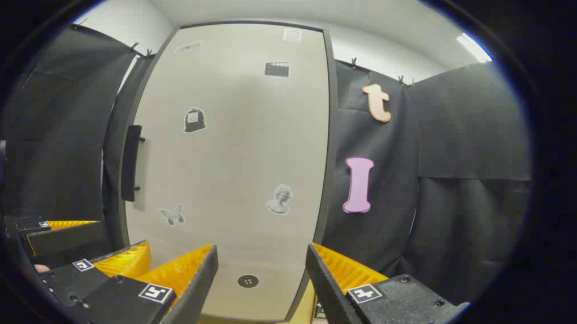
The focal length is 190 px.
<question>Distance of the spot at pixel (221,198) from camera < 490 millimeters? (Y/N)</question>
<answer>Y</answer>
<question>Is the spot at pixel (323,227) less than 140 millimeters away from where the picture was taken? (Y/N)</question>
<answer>N</answer>
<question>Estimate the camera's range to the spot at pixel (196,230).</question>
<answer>about 255 millimeters</answer>
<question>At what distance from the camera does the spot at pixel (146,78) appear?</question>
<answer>about 260 millimeters</answer>
